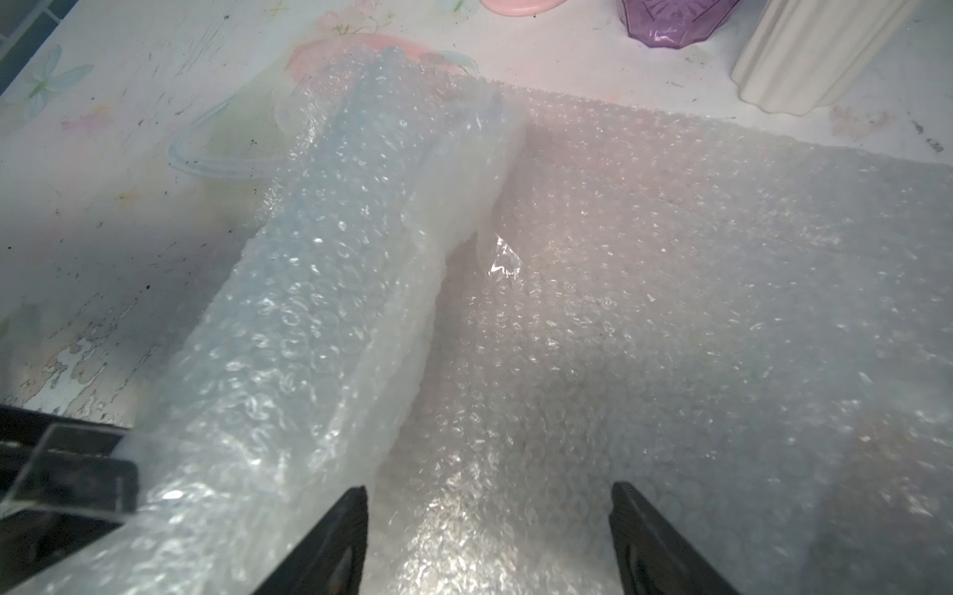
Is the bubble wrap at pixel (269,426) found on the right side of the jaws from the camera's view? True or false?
False.
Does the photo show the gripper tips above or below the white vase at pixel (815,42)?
The gripper tips appear below the white vase at pixel (815,42) in the photo.
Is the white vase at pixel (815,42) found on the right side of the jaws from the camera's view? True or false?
True.
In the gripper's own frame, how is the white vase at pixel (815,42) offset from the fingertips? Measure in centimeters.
In the end effector's own frame, reaching the white vase at pixel (815,42) takes a move of 17 centimeters right, 12 centimeters up and 14 centimeters forward.
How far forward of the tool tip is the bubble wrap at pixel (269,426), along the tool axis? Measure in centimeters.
Only counting the approach direction, the bubble wrap at pixel (269,426) is forward of the fingertip plane by 2 centimeters.
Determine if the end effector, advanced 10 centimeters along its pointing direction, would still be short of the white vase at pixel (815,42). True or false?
True.
